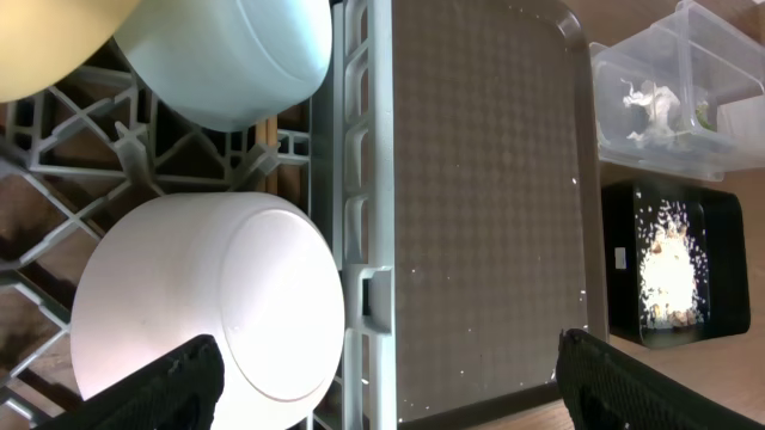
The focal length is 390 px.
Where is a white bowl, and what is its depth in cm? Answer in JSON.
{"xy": [210, 264], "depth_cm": 13.5}
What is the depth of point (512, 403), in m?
0.34
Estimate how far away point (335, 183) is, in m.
0.23
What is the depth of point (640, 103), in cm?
47.0
